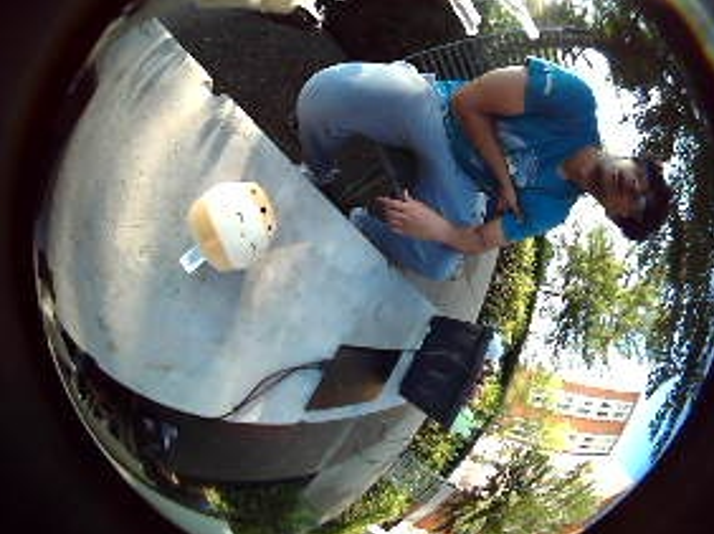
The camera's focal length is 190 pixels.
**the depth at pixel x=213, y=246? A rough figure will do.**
21 centimetres.

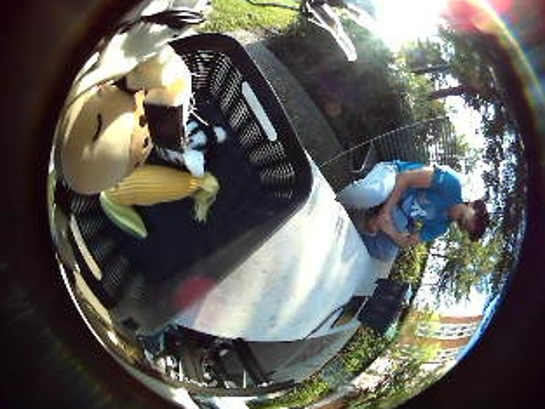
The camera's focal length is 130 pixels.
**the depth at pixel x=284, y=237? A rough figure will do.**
34 centimetres.

